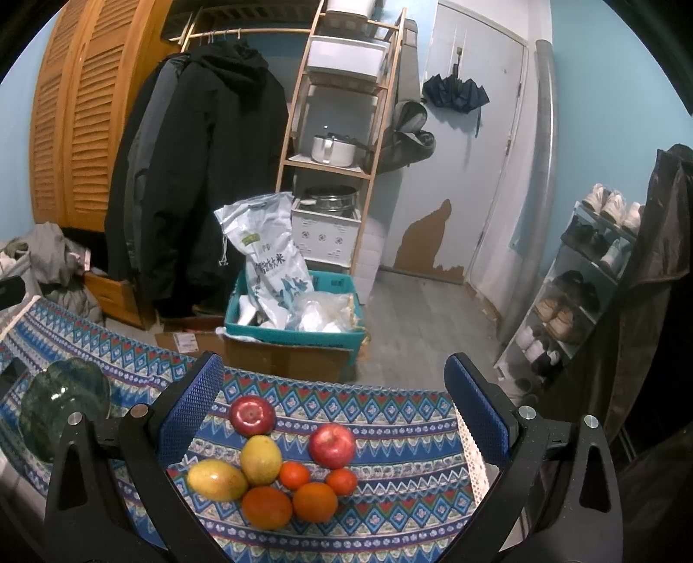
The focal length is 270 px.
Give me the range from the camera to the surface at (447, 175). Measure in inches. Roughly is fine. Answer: ~59 inches
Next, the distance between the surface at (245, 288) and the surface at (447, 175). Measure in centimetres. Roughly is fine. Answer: ~139 centimetres
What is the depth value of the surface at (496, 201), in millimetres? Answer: ~1542 millimetres
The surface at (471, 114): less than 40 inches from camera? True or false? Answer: false
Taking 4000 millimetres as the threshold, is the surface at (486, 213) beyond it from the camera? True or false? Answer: false
